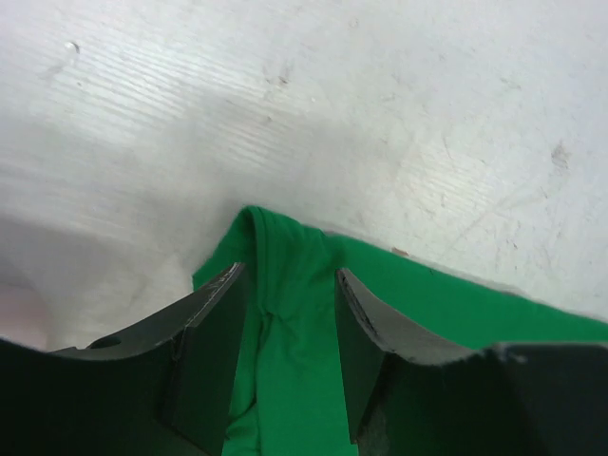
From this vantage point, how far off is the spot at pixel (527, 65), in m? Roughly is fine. 0.22 m
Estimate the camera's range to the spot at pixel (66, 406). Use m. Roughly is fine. 0.04 m
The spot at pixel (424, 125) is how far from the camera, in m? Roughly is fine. 0.22 m
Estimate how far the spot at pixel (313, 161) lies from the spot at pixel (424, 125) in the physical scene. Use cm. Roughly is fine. 7 cm
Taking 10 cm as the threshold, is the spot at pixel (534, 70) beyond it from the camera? yes
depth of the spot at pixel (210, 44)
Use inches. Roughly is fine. 7 in
